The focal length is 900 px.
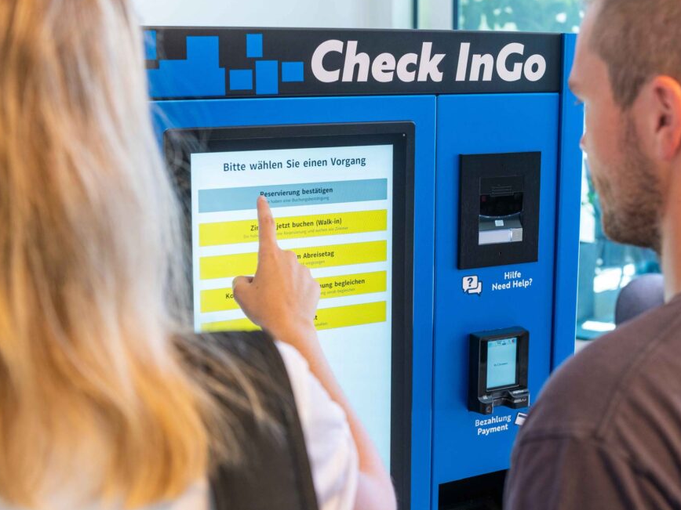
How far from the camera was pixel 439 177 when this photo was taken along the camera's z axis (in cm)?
177

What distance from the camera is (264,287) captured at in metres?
1.44

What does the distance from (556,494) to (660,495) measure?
10 cm

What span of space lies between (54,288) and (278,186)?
2.86ft

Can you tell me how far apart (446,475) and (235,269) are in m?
0.66

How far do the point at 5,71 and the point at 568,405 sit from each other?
63 centimetres

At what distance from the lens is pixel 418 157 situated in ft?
5.70

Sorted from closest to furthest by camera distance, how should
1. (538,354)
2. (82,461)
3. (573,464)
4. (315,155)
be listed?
(82,461)
(573,464)
(315,155)
(538,354)

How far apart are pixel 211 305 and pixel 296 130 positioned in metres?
0.35

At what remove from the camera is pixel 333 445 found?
2.93 feet

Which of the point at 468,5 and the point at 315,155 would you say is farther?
the point at 468,5

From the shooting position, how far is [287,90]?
1606 mm

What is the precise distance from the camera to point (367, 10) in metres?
3.96

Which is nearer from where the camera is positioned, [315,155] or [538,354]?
[315,155]

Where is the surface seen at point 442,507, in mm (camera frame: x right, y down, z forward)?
(231, 571, 2028)

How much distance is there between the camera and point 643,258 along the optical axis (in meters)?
3.86

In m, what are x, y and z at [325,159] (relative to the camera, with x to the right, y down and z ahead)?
(-0.03, -0.18, 1.66)

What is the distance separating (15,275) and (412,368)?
45.0 inches

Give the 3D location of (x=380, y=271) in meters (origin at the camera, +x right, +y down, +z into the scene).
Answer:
(0.08, 0.03, 1.74)

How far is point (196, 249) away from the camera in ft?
5.17

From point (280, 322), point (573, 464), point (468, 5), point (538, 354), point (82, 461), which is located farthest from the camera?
point (468, 5)

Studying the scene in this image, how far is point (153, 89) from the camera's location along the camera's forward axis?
151cm

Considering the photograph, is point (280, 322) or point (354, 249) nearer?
point (280, 322)
